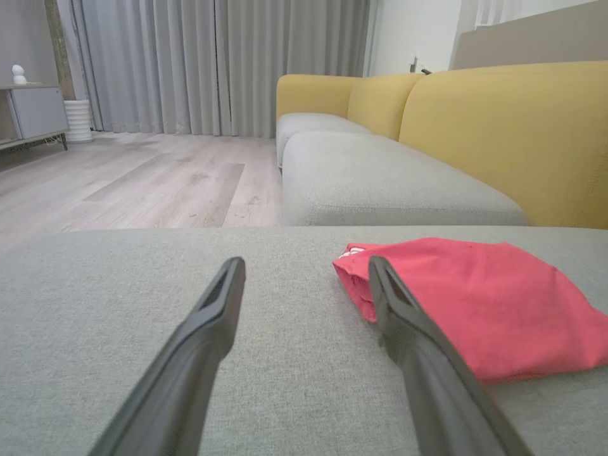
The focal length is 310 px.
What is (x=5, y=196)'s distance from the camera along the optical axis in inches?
58.29

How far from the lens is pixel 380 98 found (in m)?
1.916

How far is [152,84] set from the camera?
326.9 cm

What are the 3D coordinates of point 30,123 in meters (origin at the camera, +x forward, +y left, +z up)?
(2.044, 1.842, 0.706)

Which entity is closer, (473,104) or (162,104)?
(473,104)

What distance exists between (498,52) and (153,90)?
319.1 centimetres

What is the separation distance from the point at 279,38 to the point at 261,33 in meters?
0.184

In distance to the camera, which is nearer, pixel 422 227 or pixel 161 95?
pixel 422 227

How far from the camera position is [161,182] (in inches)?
71.83

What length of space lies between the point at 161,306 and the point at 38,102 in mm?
2698

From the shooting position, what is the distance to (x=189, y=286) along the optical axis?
291 millimetres

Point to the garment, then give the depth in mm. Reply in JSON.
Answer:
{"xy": [488, 304], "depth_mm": 223}

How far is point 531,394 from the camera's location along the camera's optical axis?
19.8 centimetres

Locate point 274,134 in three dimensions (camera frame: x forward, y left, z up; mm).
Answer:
(3535, 332, 1052)

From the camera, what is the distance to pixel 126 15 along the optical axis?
301.9 cm

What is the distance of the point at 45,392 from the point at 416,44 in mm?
2548

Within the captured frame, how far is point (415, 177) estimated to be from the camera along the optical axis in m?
0.793

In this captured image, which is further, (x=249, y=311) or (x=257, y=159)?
(x=257, y=159)
